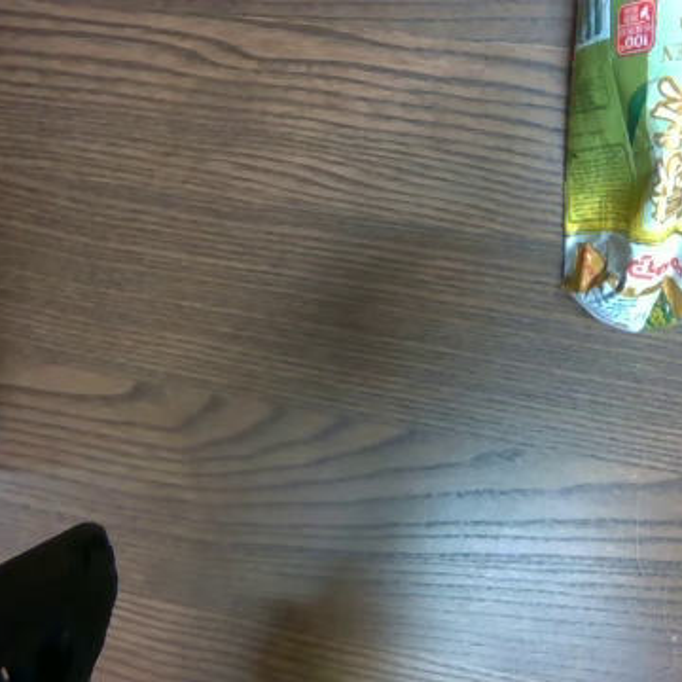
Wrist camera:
As shown by the wrist cam, the gripper reaches the green packet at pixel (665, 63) in aim by moving up.
The side of the gripper that the green packet is on is the right.
For the fingertips to be even with the green packet, the arm must advance 14 centimeters.
